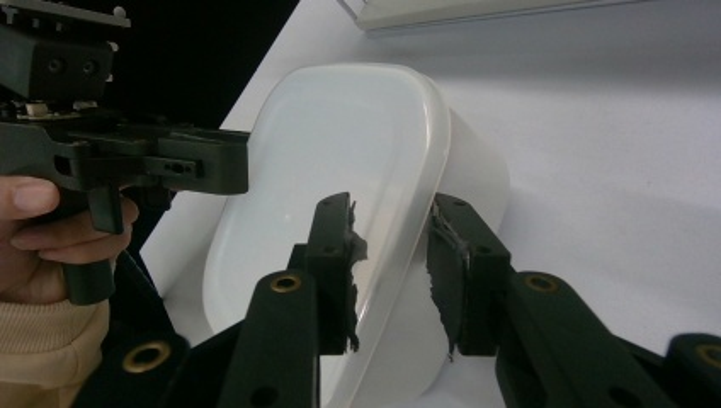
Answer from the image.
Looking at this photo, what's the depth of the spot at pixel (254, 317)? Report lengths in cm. about 6.0cm
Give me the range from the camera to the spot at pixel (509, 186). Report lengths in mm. about 169mm
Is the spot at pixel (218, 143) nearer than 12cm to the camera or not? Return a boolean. false
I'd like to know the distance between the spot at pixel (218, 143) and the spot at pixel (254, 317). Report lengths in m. about 0.118m
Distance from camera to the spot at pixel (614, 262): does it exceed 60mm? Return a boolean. true
